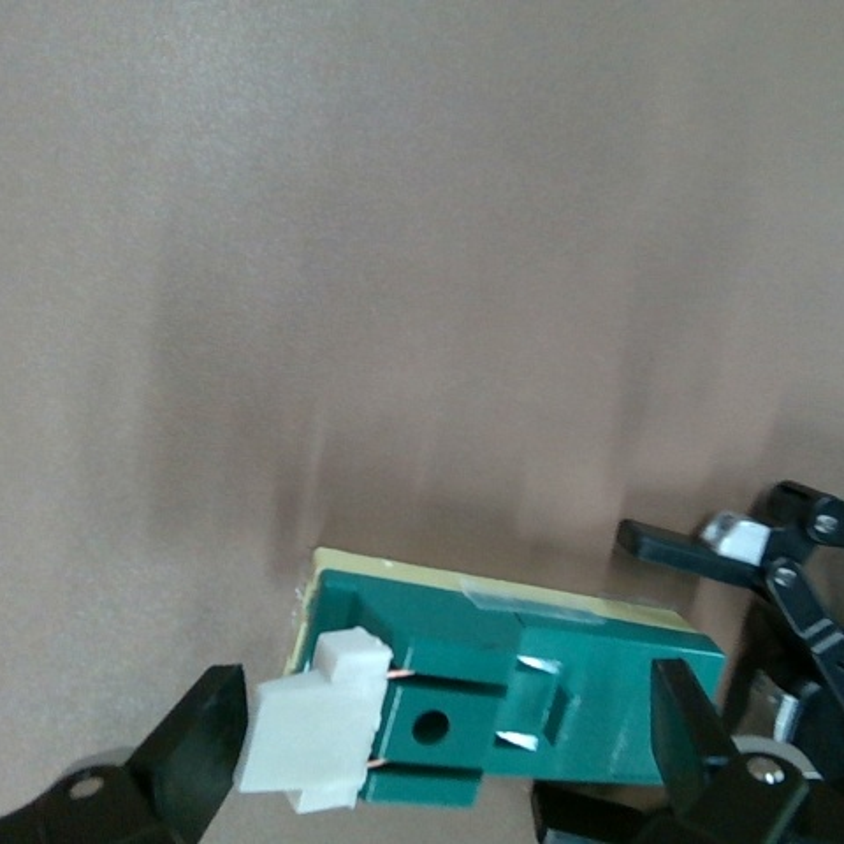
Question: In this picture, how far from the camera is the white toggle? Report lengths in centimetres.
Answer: 14.2

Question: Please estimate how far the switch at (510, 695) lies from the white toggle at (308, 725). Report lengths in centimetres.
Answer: 5.4

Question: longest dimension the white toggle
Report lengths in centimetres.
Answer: 4.0

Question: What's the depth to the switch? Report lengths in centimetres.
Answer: 17.4

